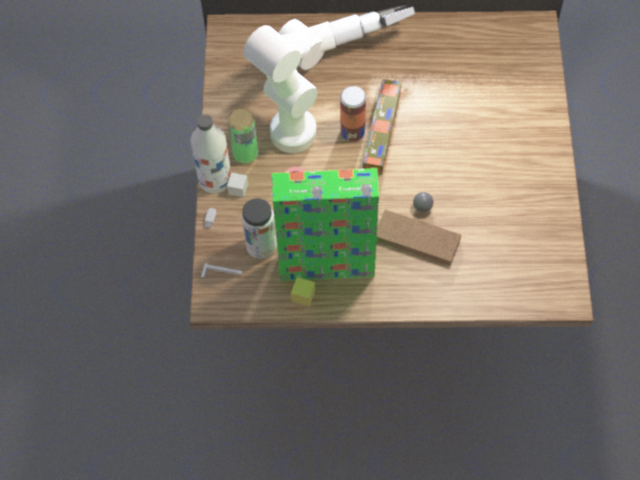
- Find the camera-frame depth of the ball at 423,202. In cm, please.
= 242
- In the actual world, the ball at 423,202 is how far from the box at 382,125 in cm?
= 21
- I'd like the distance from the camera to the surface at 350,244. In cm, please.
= 226
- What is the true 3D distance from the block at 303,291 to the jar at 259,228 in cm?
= 15
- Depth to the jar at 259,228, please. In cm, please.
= 230
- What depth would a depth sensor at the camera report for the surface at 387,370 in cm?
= 299
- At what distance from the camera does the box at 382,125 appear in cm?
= 252
